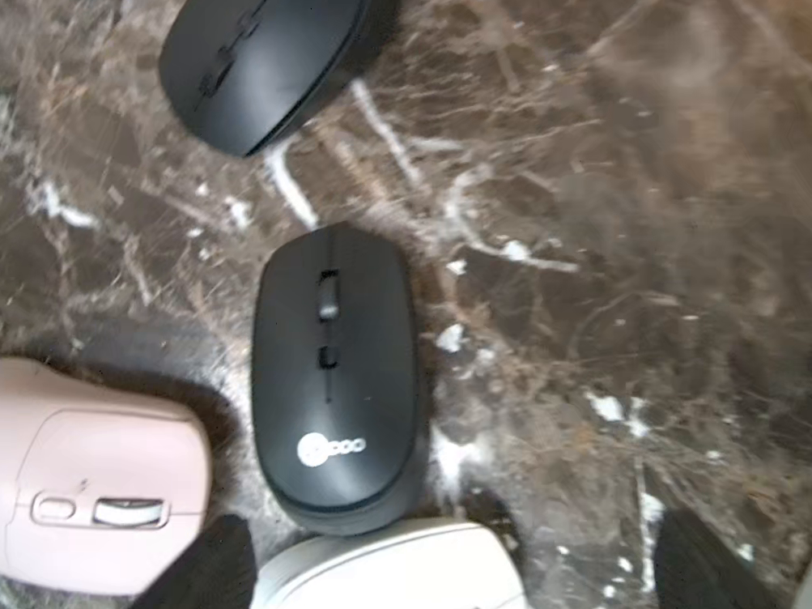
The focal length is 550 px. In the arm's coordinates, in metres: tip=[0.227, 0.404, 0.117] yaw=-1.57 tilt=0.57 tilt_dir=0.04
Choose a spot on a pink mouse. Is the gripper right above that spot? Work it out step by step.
Pink mouse: at (60, 474)
Spot straight below the gripper: (464, 412)
Offset right in the picture ≈ -0.126 m
Offset up in the picture ≈ -0.013 m
Picture right, in the arm's axes = (cos(yaw), sin(yaw)) = (cos(-1.57), sin(-1.57)) = (0.001, -1.000)
Picture up, in the arm's axes = (-sin(yaw), cos(yaw)) = (1.000, 0.001)
Move = offset right * picture right + offset up * picture up = -0.126 * (0.001, -1.000) + (-0.013) * (1.000, 0.001) = (-0.013, 0.126) m
New position = tip + move = (0.227, 0.404) + (-0.013, 0.126) = (0.214, 0.530) m
Length of the move = sqrt((-0.013)^2 + 0.126^2) = 0.127 m
Lined up (within 0.02 m)? 0.127 >= 0.02, so no
